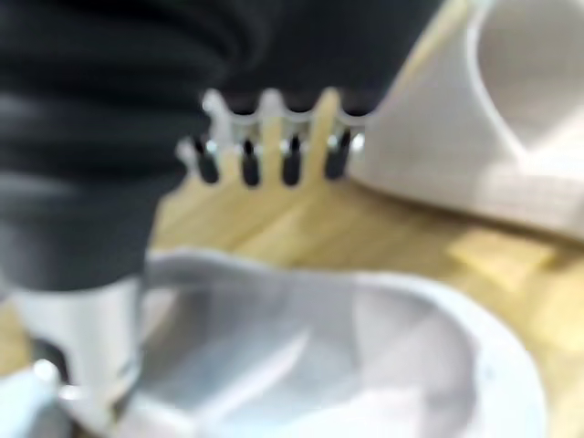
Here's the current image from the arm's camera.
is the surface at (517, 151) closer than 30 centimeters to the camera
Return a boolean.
true
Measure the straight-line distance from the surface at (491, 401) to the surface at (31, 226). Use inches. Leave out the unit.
5.6
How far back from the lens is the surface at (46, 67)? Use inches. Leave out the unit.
1.7
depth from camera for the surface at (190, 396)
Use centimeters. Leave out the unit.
12.8
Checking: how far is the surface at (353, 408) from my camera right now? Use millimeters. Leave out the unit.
115
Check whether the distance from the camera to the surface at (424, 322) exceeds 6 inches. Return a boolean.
false
